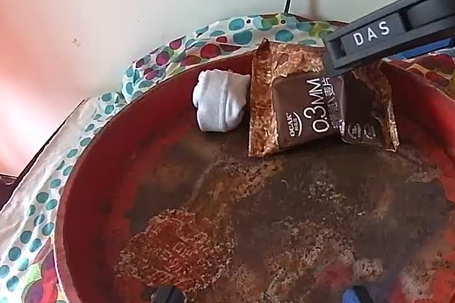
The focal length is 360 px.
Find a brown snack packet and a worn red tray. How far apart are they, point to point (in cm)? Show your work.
Brown snack packet: at (298, 106), depth ≈ 27.7 cm
Worn red tray: at (272, 236), depth ≈ 23.9 cm
Offset in the image plane ≈ 10.2 cm
Depth offset = 27.7 - 23.9 = 3.8 cm
Total distance = √(offset in the image plane² + depth offset²) = √(10.2² + 3.8²) = 10.9 cm
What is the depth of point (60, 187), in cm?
53.2
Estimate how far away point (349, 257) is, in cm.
22.1
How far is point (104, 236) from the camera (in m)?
0.25
